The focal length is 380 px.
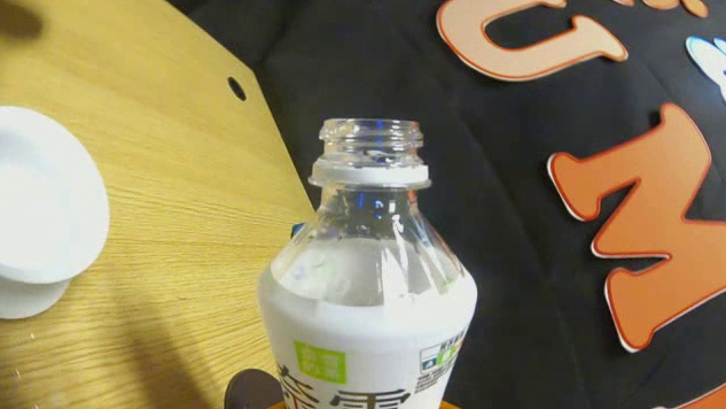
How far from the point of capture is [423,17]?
0.602 metres

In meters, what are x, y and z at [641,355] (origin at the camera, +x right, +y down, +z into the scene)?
(0.449, 0.254, 0.411)

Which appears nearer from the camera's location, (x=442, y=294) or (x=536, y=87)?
(x=442, y=294)

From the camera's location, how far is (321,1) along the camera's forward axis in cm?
63.7

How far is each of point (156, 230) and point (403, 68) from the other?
0.504 meters

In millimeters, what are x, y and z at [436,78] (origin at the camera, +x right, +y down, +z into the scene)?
(124, -246, 589)

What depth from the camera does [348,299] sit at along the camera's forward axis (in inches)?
3.05

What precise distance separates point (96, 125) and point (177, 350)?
23.4cm

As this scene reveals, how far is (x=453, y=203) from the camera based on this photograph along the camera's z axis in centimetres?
55.8

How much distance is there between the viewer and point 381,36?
0.620 m

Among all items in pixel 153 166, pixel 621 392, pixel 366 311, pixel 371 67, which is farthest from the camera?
pixel 371 67

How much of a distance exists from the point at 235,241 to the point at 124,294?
179 millimetres

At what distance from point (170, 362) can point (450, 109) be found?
0.549 metres

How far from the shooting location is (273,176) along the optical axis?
1.895 feet

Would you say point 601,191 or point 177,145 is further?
point 601,191

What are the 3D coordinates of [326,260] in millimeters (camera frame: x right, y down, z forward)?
(-9, 15, 86)

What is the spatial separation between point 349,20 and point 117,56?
446 mm

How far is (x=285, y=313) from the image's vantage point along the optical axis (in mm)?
78

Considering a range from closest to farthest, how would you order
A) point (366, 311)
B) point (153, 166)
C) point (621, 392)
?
point (366, 311)
point (153, 166)
point (621, 392)

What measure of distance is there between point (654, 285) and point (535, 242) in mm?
223

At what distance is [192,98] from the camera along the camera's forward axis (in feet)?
1.507

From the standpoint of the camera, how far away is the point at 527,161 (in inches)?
20.79

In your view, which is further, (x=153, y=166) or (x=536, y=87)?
(x=536, y=87)
